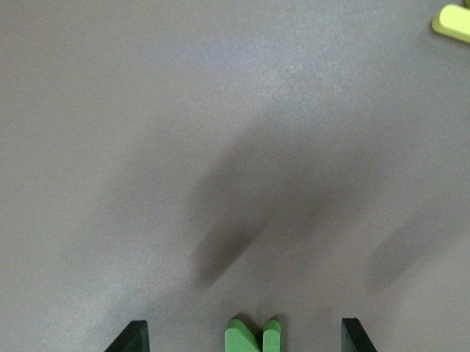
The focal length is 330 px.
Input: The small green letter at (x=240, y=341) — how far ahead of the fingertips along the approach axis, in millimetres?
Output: Approx. 6 mm.
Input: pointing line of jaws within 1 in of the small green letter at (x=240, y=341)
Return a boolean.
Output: true
